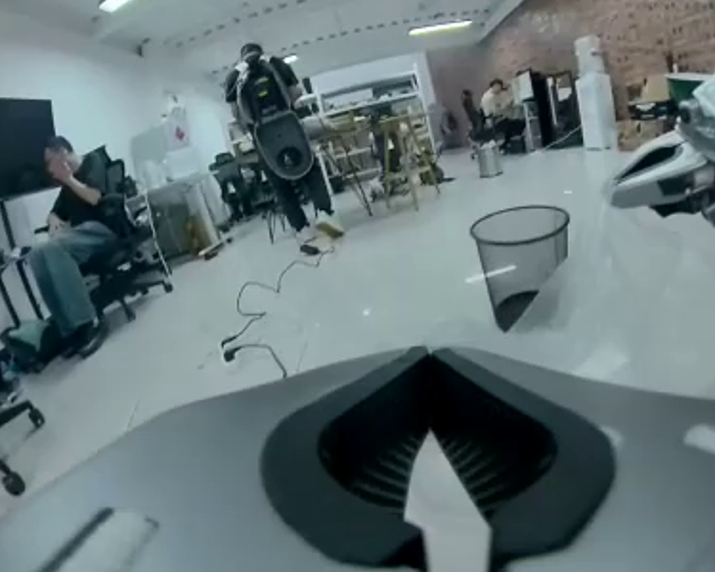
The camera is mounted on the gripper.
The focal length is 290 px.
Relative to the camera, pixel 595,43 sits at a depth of 1.63 m.
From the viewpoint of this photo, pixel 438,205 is 2.00 m away.
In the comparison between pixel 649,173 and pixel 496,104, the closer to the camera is pixel 649,173.
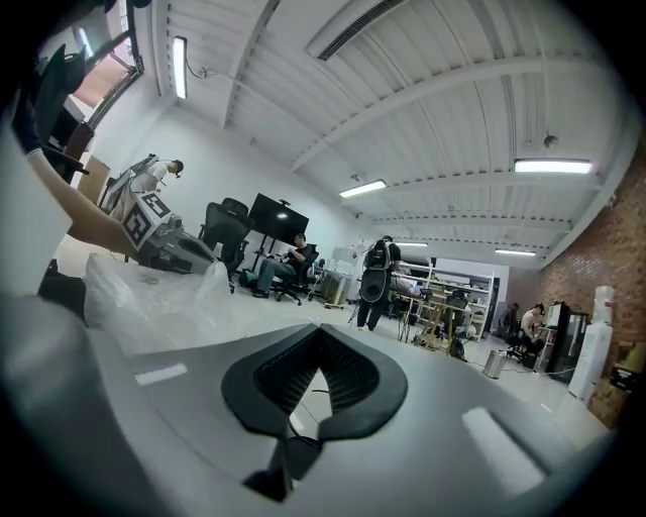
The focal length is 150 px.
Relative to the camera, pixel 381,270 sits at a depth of 1.84 m.
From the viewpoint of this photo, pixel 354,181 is 3.31 m away.
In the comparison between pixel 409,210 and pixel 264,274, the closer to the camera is pixel 264,274.
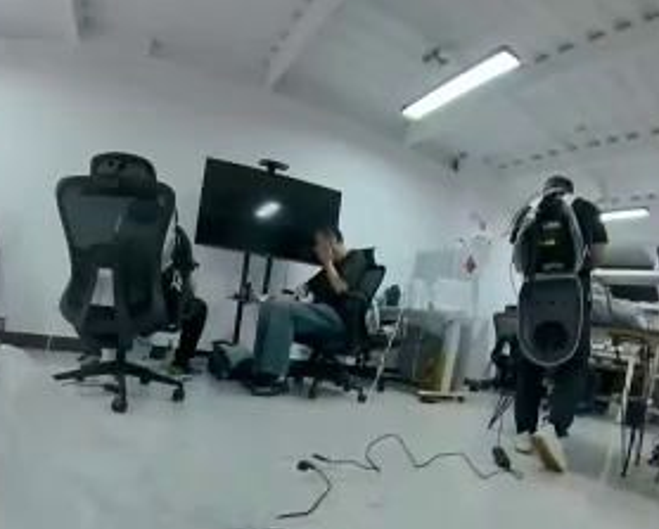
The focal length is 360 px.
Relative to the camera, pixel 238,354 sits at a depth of 2.53 m.
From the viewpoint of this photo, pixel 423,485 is 1.06 m away.
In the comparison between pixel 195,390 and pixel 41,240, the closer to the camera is pixel 195,390.
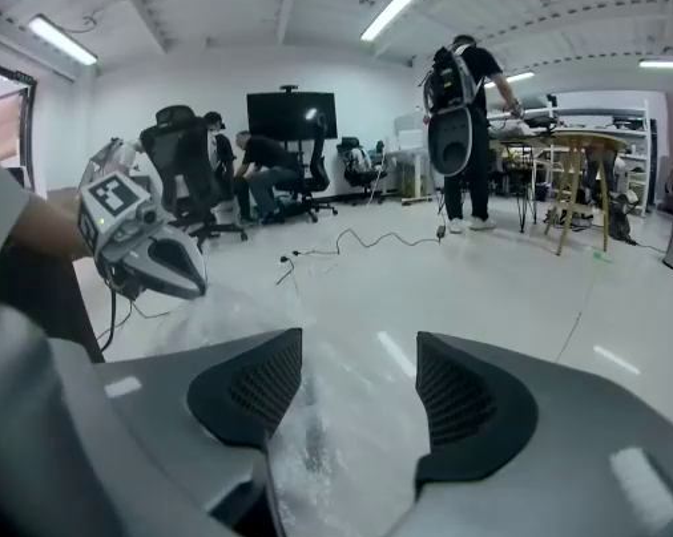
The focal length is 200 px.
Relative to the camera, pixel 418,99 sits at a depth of 2.87 m.
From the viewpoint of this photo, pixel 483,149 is 0.99 m away.
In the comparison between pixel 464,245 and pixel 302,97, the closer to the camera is pixel 464,245.
